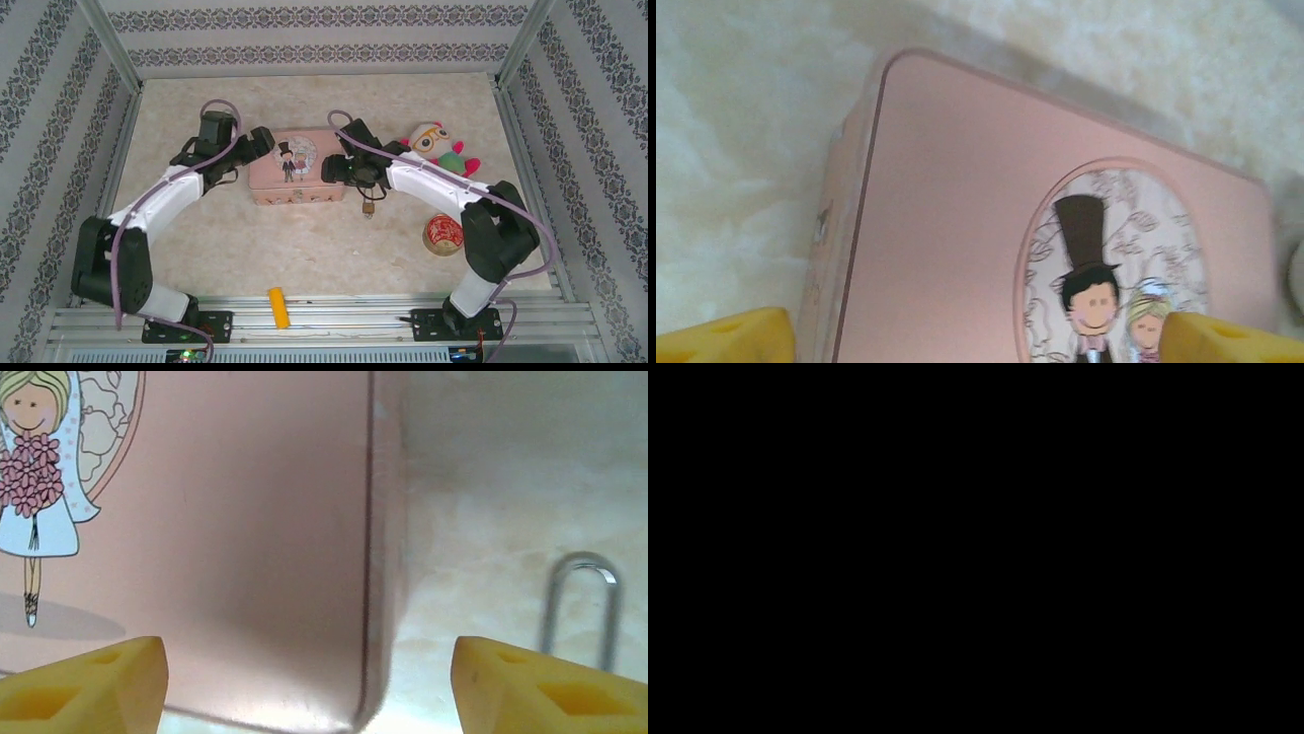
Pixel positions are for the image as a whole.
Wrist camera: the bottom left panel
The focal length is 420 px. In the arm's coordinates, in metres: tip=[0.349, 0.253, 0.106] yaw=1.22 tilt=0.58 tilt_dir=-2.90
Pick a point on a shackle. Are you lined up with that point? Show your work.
Shackle: pixel (582, 557)
Going straight down, the gripper lands at: (320, 646)
Offset right in the picture ≈ 0.077 m
Offset up in the picture ≈ 0.014 m
Picture right, in the arm's axes = (cos(yaw), sin(yaw)) = (cos(1.22), sin(1.22)) = (0.344, 0.939)
Picture up, in the arm's axes = (-sin(yaw), cos(yaw)) = (-0.939, 0.344)
Move = offset right · picture right + offset up · picture up = 0.077 · (0.344, 0.939) + 0.014 · (-0.939, 0.344) = (0.013, 0.077) m
New position = tip + move = (0.349, 0.253) + (0.013, 0.077) = (0.362, 0.330) m
Length of the move = √(0.013² + 0.077²) = 0.078 m
Lined up (within 0.02 m)? 0.078 ≥ 0.02, so no
